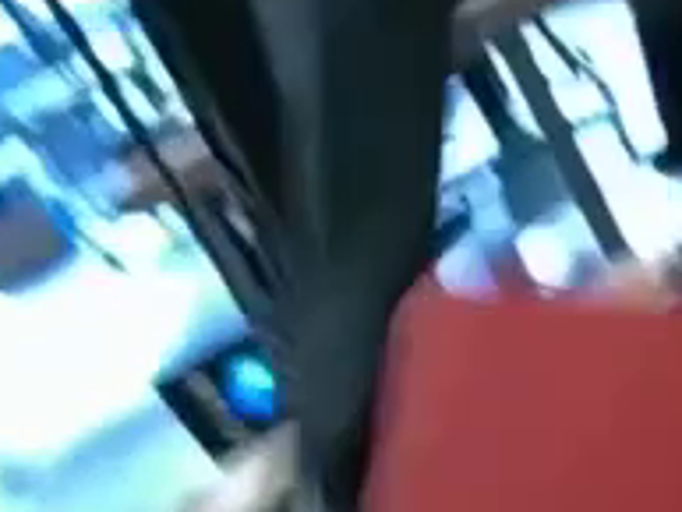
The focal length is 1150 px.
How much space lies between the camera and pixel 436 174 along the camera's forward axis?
0.068 m

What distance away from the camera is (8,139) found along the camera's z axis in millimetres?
4372

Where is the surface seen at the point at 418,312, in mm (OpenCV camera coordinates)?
(4, 3, 64)

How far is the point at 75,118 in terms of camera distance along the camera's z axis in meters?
4.331

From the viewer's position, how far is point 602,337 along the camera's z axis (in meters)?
0.059

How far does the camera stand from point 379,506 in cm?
6.1

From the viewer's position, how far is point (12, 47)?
4.269 meters

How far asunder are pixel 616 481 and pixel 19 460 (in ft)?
13.123

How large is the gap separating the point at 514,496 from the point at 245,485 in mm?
729

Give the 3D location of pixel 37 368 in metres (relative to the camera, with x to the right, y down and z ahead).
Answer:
(-1.060, 0.421, 4.502)

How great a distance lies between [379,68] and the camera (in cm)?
7.4

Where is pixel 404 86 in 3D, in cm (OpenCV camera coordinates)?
(0.4, -1.0, 7.3)

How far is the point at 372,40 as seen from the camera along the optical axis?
2.97 inches

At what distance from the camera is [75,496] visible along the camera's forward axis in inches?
132.80
